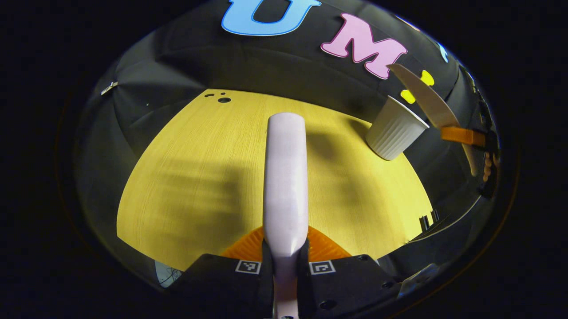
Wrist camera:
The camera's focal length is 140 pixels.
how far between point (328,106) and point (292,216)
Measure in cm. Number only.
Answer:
70.3
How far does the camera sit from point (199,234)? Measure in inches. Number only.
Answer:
7.4
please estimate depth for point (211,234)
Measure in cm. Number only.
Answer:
19.7
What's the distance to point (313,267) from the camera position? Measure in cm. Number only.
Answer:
6.1
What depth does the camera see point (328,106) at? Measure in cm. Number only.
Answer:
65.2
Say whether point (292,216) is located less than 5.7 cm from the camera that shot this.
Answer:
no
